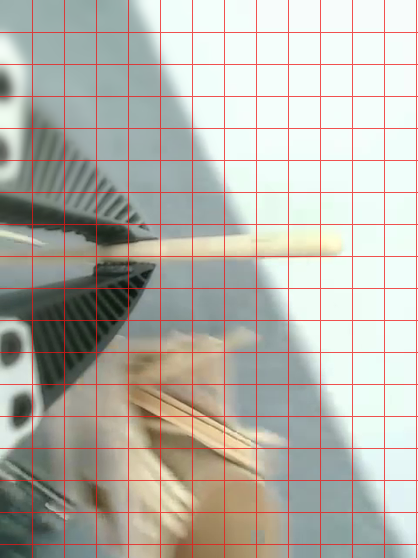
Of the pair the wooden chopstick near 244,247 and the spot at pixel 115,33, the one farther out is the spot at pixel 115,33.
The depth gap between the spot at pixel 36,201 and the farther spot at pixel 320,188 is 12.6 in.
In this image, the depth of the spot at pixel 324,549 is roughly 20.1 in.
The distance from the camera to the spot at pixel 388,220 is 14.3 in.
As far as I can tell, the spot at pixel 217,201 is 19.0 in from the camera.
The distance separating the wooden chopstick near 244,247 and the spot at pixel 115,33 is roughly 17.3 in.
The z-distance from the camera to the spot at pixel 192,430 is 10.3 in.
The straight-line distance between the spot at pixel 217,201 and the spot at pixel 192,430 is 11.6 in.
